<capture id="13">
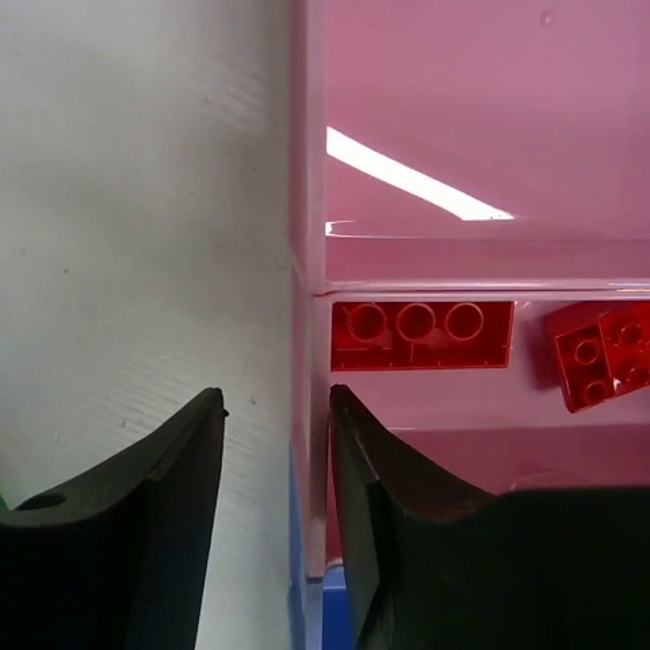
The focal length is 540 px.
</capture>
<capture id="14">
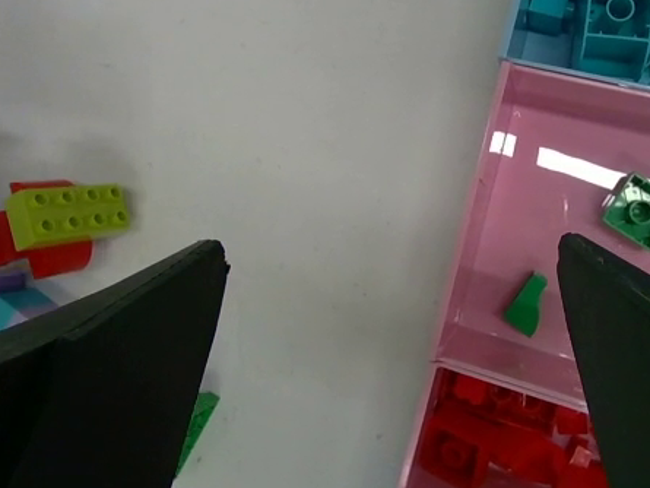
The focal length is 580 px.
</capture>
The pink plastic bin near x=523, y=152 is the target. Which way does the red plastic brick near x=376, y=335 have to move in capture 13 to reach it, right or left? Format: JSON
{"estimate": "right"}
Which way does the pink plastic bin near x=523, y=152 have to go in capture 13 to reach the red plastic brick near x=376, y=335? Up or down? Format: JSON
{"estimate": "down"}
